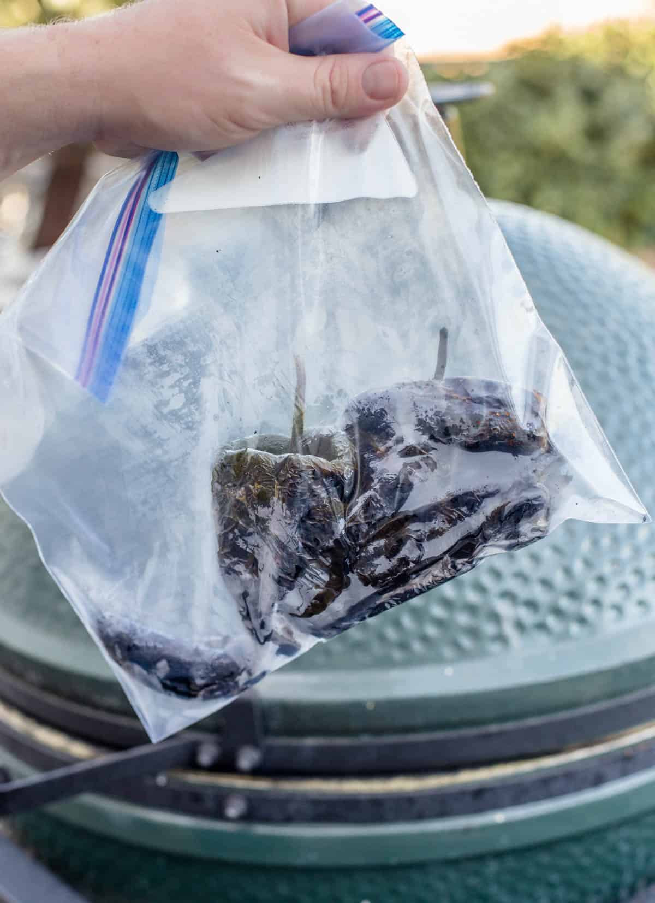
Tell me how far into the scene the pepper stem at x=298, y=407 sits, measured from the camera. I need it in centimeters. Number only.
59.9
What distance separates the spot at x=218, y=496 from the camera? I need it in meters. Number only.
0.599
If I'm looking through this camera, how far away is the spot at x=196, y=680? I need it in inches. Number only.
24.7
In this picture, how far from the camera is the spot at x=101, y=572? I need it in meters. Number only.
0.625
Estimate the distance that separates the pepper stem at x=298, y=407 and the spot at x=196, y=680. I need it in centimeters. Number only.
13.3
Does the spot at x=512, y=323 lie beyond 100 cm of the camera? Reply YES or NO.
NO
